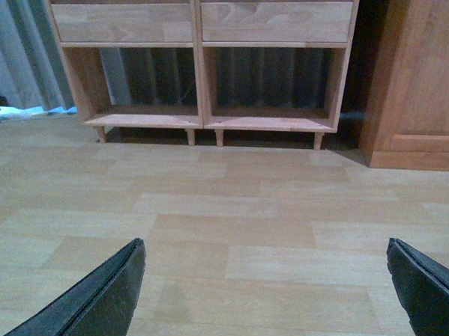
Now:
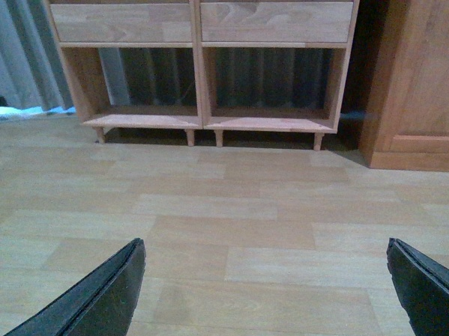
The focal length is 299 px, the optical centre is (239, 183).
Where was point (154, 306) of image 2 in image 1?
[155, 304]
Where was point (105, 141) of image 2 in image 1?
[106, 141]
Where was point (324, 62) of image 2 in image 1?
[324, 62]
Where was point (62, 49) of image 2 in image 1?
[63, 49]
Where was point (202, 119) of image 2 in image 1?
[202, 118]
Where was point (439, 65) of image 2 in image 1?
[439, 65]
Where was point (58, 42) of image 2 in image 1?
[59, 42]
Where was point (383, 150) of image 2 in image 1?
[383, 149]
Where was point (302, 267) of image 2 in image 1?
[302, 265]
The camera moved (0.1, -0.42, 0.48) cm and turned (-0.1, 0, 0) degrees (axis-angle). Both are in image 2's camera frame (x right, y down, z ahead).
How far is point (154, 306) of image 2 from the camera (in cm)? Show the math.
In image 1: (155, 304)
Lens distortion: small
With the camera's turn undone = (155, 304) rotated by (0.1, 0, 0) degrees = (155, 303)
Shift in y = 303 - 306 = -3 px, too small to triangulate
Depth by eye: about 67.2 cm
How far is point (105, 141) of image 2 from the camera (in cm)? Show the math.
In image 1: (106, 141)
Lens distortion: small
With the camera's turn undone = (106, 141) rotated by (0.1, 0, 0) degrees = (106, 140)
Shift in x = 106 - 105 = 1 px, too small to triangulate
Depth by eye: about 144.1 cm
